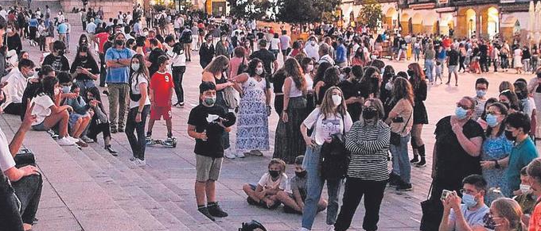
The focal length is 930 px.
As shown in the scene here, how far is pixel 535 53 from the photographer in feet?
131

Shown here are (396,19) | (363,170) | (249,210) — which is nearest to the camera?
(363,170)

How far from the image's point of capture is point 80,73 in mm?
14948

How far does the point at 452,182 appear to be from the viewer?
904 cm

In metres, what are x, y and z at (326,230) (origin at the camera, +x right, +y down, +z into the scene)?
(0.55, 1.14, 9.37)

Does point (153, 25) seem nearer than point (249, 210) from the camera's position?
No

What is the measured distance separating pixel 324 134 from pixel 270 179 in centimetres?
127

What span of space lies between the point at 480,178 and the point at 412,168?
21.8ft

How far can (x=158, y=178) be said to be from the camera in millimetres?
12157

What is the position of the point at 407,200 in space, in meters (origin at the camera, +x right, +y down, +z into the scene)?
(1.68, 1.04, 11.58)

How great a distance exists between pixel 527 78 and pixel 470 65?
3942 millimetres

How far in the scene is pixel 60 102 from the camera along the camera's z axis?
11.1 metres

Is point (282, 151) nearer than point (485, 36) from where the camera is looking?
Yes

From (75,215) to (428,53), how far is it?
26.6 meters

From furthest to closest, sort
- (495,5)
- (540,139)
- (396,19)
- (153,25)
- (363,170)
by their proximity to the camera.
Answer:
(396,19), (495,5), (153,25), (540,139), (363,170)

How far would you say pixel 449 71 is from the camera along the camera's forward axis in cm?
3225

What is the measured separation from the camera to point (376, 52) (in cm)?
4179

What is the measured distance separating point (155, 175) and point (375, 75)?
3.39 meters

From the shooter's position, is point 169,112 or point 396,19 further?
point 396,19

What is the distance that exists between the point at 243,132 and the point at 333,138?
4.92 metres

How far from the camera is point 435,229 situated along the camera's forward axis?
885 cm

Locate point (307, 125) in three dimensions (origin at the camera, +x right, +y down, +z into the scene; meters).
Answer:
(0.38, 0.11, 9.81)

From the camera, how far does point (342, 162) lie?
9.37 m
